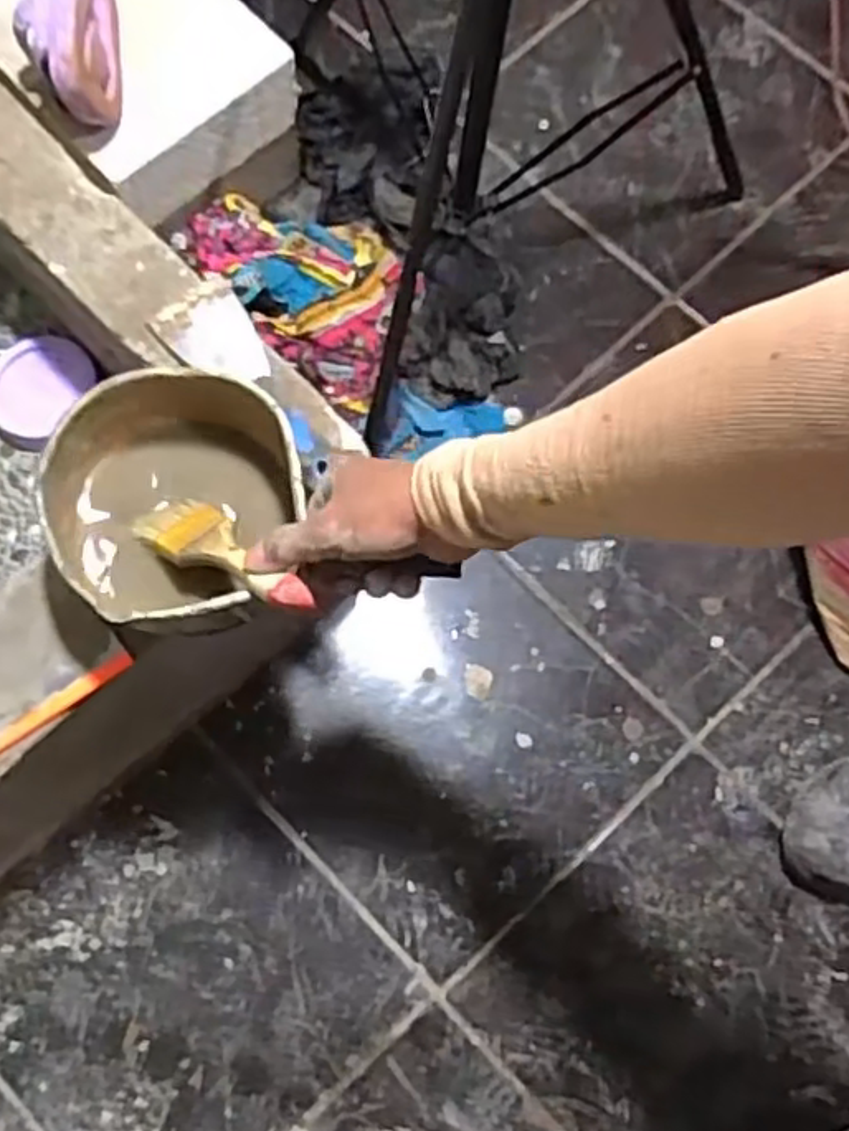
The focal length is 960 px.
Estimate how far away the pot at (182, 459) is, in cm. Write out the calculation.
Edge pixels: (37, 499), (306, 499)
True size ≈ 17.3 cm
Size in pixels = 306 - 37 = 269 px
Distance from the camera = focal length · true size / size in pixels = 960 · 17.3 / 269 = 61.7 cm
